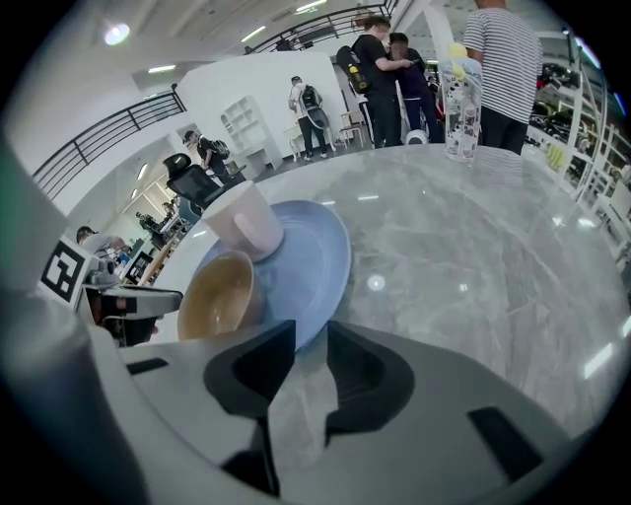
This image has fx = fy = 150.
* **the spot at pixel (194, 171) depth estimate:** 112 centimeters
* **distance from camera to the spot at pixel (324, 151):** 284 centimeters
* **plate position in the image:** (316, 266)
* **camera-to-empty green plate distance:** no empty green plate in view
